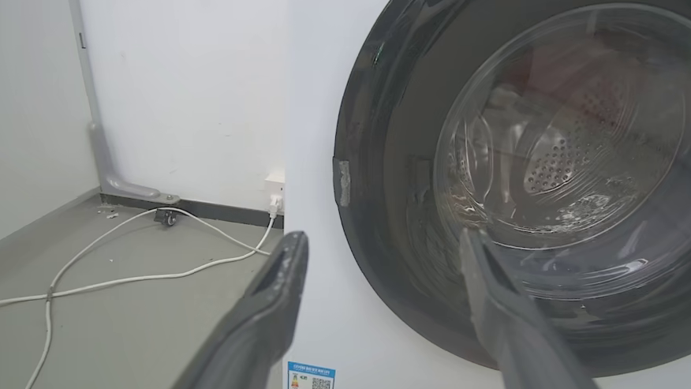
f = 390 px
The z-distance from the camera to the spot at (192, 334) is 835 millimeters.
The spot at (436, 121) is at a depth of 376 millimeters.
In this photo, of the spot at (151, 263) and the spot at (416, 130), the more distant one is the spot at (151, 263).
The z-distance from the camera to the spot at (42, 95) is 1007 millimeters.
